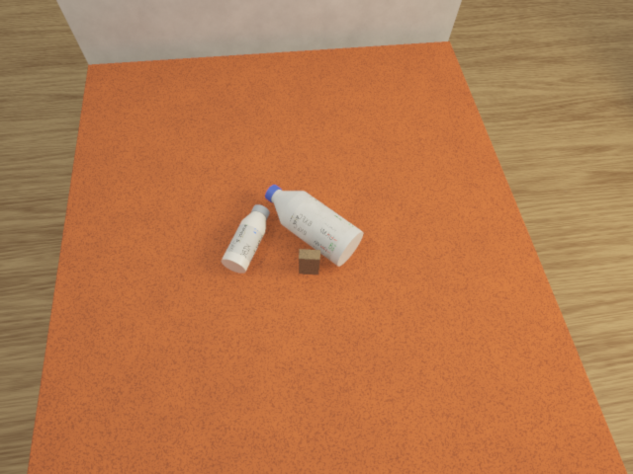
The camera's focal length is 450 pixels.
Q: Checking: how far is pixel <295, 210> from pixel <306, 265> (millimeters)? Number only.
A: 92
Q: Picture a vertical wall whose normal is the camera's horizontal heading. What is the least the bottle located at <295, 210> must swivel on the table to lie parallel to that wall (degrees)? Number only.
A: 39
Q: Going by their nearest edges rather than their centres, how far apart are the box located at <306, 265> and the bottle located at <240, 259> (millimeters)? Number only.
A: 74
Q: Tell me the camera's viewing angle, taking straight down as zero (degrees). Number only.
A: 29
